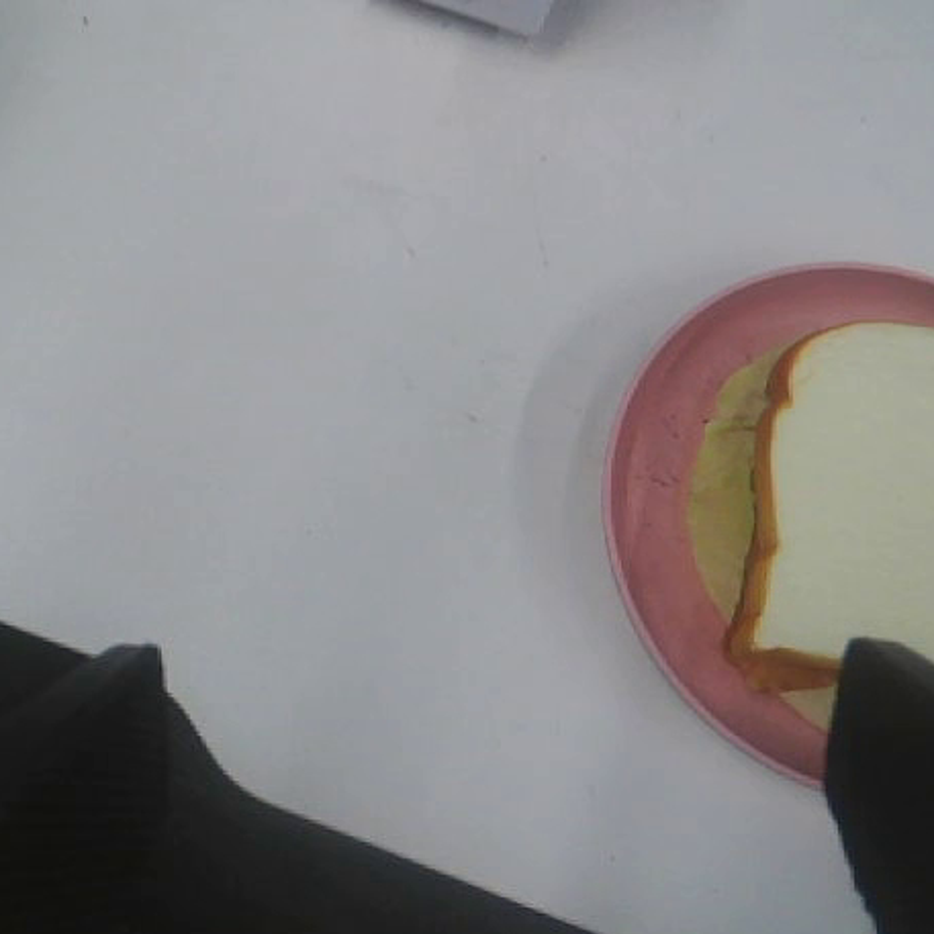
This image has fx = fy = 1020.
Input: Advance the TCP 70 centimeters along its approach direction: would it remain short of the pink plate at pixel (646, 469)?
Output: no
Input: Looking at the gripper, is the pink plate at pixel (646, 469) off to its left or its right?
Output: Easy: right.
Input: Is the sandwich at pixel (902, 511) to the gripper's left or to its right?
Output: The answer is right.
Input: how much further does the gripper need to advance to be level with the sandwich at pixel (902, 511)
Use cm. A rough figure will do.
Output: 23 centimeters more.
